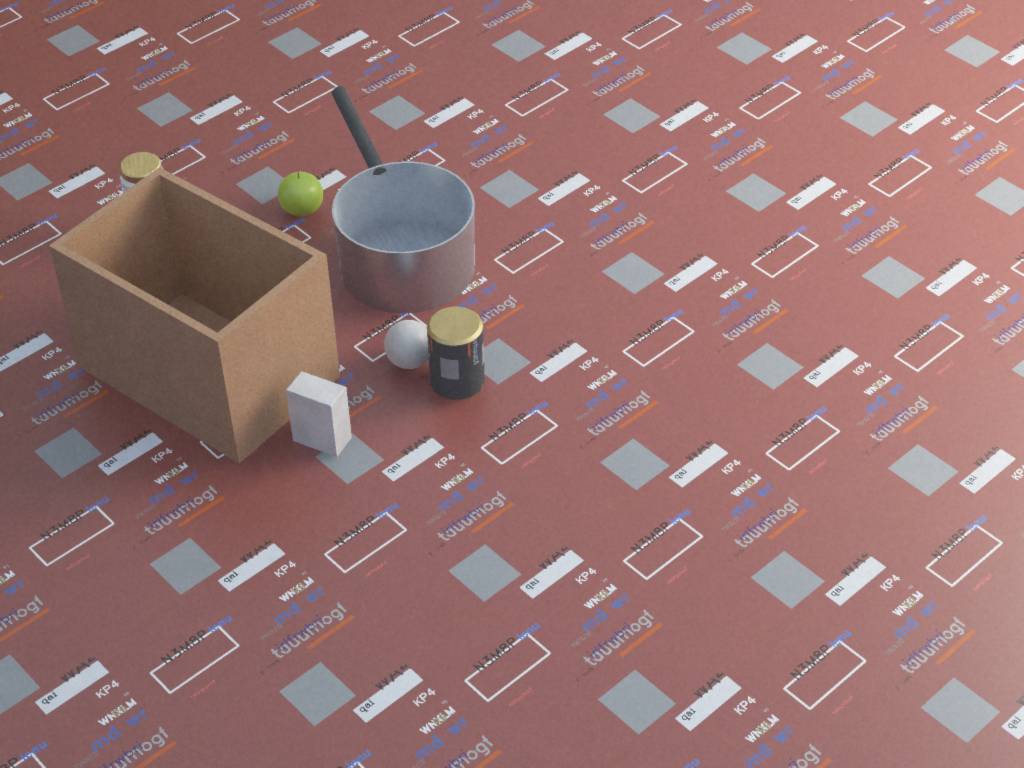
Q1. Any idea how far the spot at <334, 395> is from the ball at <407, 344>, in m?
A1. About 0.16 meters.

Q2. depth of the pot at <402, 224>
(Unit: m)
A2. 2.75 meters, roughly.

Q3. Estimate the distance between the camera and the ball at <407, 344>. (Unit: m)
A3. Depth: 2.50 meters.

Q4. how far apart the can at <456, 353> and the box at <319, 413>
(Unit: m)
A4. I get 0.20 meters.

